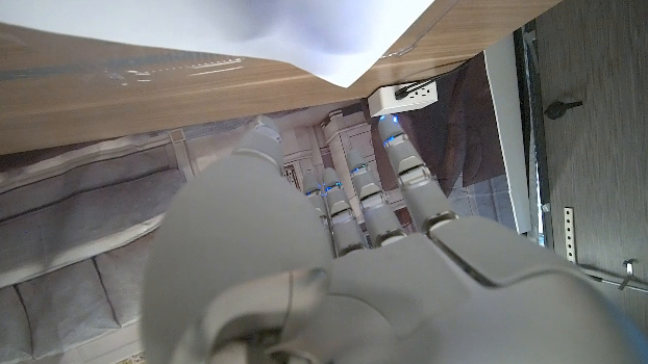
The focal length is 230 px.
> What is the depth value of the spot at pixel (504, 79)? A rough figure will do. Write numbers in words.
one thousand five hundred thirty-eight millimetres
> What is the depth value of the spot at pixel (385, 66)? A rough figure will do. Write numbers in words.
four hundred twelve millimetres
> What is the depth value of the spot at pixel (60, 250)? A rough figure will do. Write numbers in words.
four hundred fifty-six millimetres
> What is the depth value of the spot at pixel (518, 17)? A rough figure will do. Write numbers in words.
three hundred thirty-seven millimetres
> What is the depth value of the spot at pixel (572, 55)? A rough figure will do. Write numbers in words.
one thousand two hundred ninety millimetres
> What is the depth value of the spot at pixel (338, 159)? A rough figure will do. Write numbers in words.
five hundred seventy-three millimetres
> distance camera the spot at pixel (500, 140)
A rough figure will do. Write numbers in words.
six hundred thirty-eight millimetres
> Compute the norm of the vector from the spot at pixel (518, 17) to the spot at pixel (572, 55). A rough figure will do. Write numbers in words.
one thousand four hundred seventy-nine millimetres
